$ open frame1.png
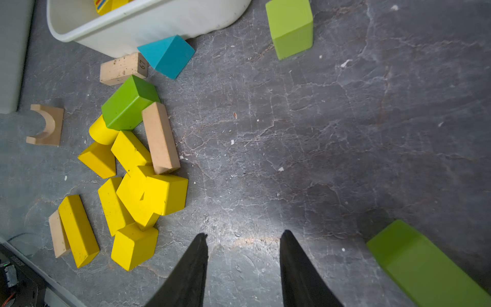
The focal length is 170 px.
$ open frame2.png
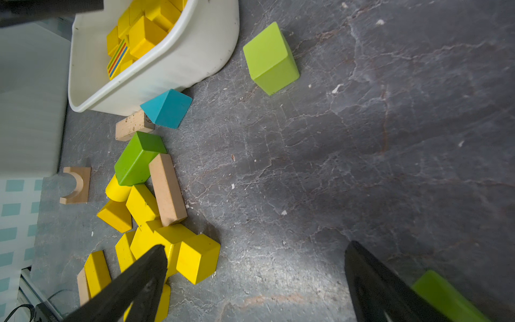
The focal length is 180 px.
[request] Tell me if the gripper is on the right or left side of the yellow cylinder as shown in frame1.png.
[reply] right
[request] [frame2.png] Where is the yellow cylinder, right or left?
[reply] left
